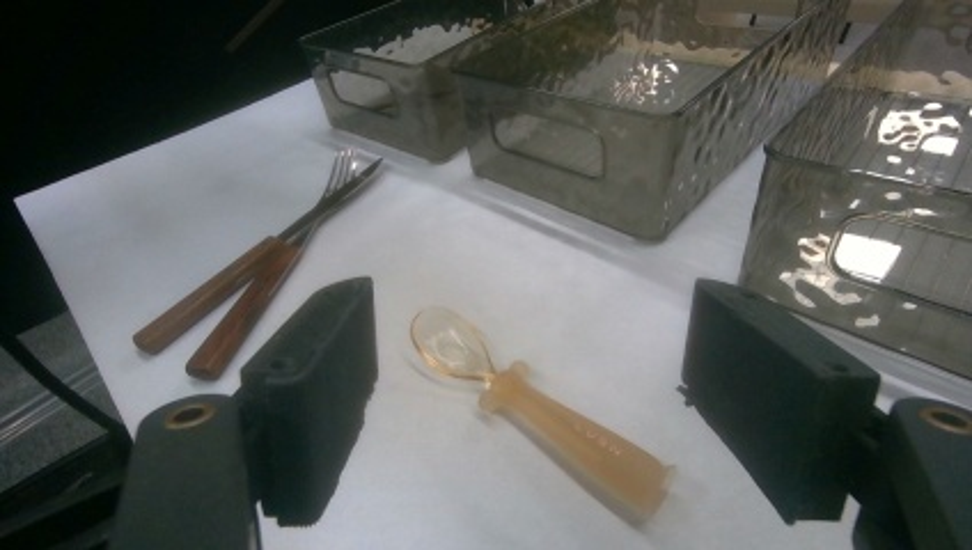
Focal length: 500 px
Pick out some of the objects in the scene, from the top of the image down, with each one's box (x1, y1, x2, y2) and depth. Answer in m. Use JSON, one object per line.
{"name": "clear plastic bin", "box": [740, 0, 972, 378], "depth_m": 0.182}
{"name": "clear plastic bin", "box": [454, 0, 848, 241], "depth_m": 0.240}
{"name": "clear plastic bin", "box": [300, 0, 580, 163], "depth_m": 0.358}
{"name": "beige baby spoon", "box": [410, 307, 672, 520], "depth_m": 0.171}

